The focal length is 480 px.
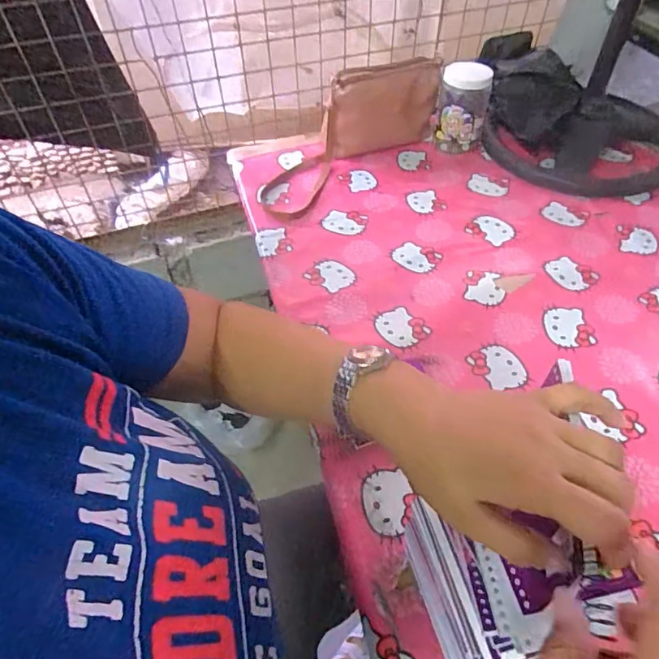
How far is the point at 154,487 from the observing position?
0.892ft

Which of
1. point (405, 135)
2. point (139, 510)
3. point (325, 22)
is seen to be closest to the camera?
point (139, 510)

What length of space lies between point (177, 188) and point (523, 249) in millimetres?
783

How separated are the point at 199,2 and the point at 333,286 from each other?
576 millimetres

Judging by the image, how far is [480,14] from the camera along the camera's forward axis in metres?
1.060

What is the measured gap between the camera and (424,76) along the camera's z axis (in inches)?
38.93

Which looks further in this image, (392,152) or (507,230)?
(392,152)

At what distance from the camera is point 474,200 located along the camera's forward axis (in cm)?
96.1

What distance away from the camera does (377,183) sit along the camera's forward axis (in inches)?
39.25

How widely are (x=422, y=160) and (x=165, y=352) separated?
0.862m

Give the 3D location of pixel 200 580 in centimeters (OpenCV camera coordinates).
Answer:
(-7.2, 14.0, 26.9)

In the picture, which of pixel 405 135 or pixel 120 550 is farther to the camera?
pixel 405 135

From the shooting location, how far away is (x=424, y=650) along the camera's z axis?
0.487 meters

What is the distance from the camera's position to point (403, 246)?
0.869m

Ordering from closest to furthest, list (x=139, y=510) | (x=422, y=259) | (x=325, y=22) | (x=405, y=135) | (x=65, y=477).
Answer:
(x=65, y=477)
(x=139, y=510)
(x=422, y=259)
(x=325, y=22)
(x=405, y=135)

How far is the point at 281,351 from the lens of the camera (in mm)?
393

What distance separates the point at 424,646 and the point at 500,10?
1206 mm

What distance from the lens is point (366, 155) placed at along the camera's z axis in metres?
1.055

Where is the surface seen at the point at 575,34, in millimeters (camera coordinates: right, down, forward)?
(616, -741, 1213)

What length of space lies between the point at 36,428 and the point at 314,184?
854 millimetres

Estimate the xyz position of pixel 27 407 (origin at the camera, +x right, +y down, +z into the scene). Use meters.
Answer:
(-0.142, 0.036, 0.227)

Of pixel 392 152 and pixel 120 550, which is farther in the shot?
pixel 392 152

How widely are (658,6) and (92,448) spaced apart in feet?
4.572
